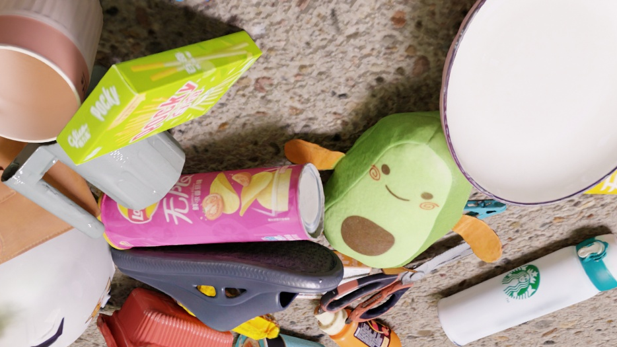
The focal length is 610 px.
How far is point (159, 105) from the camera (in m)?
0.434
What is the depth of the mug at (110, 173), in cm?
52.3
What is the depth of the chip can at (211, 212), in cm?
57.4
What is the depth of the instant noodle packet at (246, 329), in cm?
75.6
